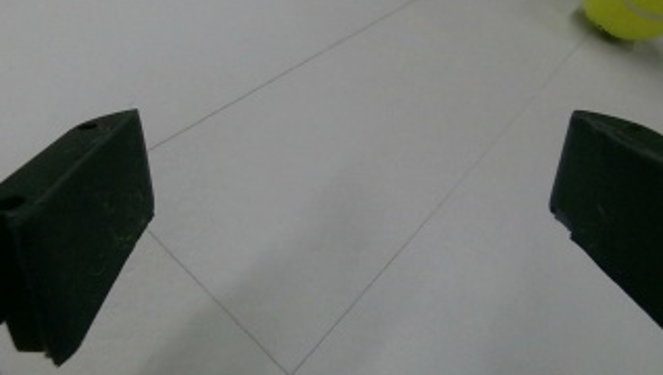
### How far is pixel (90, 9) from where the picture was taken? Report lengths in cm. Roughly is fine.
20 cm.

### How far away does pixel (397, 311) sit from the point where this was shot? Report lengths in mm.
152 mm.

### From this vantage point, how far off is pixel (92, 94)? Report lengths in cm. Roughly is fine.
17 cm.

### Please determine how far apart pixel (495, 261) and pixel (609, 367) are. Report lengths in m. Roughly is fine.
0.05 m.

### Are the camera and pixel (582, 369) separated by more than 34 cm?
Nope.

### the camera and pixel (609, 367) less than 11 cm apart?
Nope.

